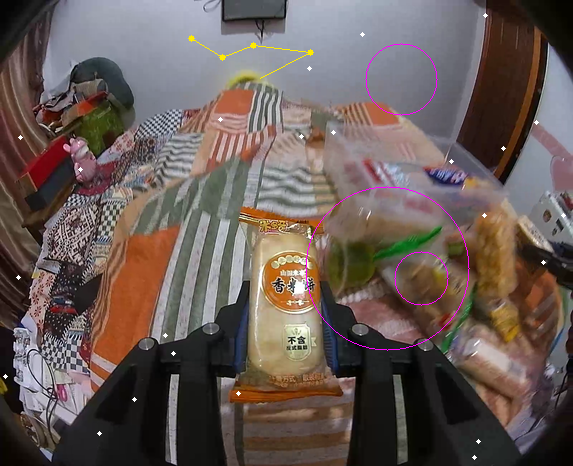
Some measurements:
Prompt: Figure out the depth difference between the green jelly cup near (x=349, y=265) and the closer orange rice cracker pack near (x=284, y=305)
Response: Around 73 millimeters

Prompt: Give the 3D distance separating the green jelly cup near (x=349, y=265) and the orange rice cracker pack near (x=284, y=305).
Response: Around 88 millimeters

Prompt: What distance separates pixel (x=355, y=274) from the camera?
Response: Around 173 millimeters

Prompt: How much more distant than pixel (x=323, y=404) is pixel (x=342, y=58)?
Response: Around 1059 millimeters

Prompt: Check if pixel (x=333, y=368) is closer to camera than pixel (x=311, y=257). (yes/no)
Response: Yes

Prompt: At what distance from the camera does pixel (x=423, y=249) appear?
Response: Around 157 millimeters

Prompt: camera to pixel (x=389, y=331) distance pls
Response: Around 158 millimeters

